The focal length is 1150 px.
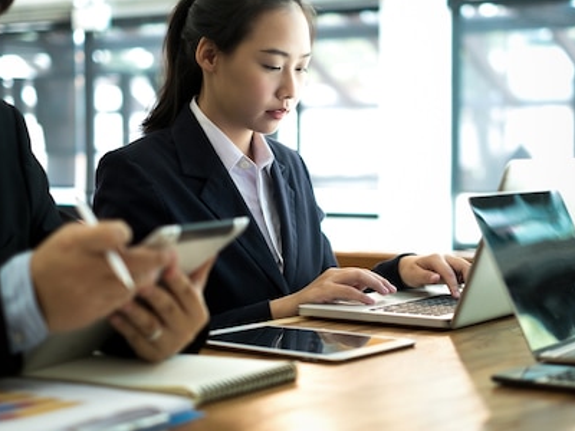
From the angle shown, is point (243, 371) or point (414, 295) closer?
point (243, 371)

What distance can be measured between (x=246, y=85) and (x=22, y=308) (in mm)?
1355

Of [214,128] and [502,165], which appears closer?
[214,128]

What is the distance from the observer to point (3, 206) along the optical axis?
1.56m

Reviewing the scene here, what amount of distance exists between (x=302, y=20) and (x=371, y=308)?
805 millimetres

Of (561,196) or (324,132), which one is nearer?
(561,196)

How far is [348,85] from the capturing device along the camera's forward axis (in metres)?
10.3

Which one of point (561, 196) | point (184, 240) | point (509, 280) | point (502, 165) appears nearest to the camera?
point (184, 240)

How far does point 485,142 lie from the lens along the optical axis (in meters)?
9.71

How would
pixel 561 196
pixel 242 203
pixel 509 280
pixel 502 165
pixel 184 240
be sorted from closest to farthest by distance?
pixel 184 240 < pixel 509 280 < pixel 561 196 < pixel 242 203 < pixel 502 165

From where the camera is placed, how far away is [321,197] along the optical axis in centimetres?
1061

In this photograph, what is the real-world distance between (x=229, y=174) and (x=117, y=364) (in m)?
1.08

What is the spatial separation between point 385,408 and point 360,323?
0.71m

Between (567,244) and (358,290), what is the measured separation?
42 centimetres

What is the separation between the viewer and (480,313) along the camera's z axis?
2.02 m

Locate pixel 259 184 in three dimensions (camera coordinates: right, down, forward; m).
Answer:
(-0.06, -0.07, 2.57)

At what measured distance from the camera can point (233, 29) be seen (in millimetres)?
2528

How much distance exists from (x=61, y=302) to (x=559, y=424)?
0.55 meters

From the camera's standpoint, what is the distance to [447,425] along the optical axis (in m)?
1.25

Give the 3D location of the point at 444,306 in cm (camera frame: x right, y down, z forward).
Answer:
(29, 17, 213)

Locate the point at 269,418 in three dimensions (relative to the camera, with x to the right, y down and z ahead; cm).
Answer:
(-2, 22, 126)

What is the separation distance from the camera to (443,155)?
976cm

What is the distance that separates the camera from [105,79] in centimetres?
1155
